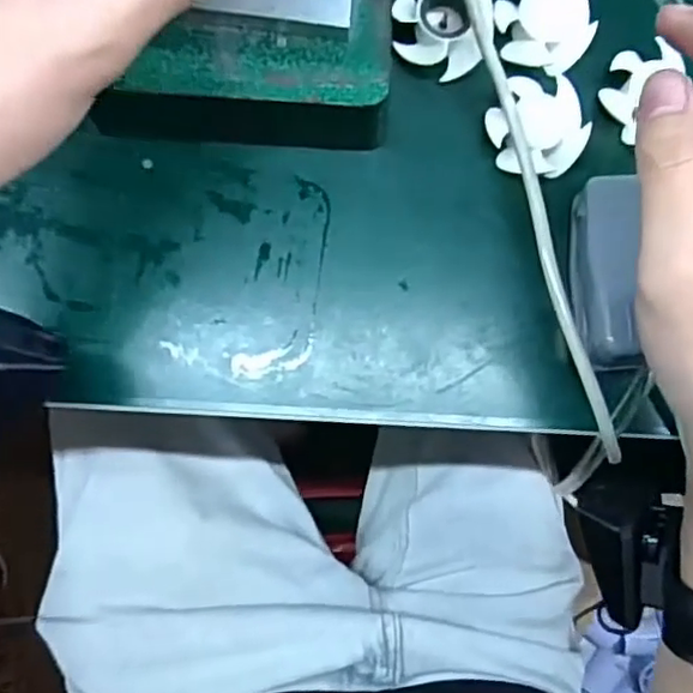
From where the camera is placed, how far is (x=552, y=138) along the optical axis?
321mm

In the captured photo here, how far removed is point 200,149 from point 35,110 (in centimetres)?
11.6

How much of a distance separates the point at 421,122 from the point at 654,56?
0.362 feet

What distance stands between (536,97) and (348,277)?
11.7cm

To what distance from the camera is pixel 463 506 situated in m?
0.506

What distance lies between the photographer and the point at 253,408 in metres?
0.324

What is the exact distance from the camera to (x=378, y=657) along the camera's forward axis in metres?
0.463

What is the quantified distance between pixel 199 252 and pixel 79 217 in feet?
0.166

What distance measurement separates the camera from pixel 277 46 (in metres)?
0.297

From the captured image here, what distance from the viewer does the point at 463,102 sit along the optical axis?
1.108ft

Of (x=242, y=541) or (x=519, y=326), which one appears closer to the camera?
(x=519, y=326)

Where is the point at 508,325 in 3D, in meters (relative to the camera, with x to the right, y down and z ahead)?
(0.074, -0.009, 0.323)

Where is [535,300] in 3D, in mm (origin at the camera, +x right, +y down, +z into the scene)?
(85, -21, 322)

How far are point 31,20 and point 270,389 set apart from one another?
0.161m

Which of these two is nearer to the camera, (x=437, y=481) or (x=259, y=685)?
(x=259, y=685)

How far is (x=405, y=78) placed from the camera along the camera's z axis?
0.337 metres

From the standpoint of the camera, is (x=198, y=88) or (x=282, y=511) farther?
(x=282, y=511)

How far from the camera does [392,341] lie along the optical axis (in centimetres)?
32.5

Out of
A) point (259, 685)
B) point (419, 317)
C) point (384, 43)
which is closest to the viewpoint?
point (384, 43)

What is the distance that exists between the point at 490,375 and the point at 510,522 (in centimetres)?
21.3

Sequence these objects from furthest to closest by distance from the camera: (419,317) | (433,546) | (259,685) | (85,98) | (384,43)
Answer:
1. (433,546)
2. (259,685)
3. (419,317)
4. (384,43)
5. (85,98)

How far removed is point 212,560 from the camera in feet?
1.604

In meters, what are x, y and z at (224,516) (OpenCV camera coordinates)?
(-0.081, 0.116, 0.508)
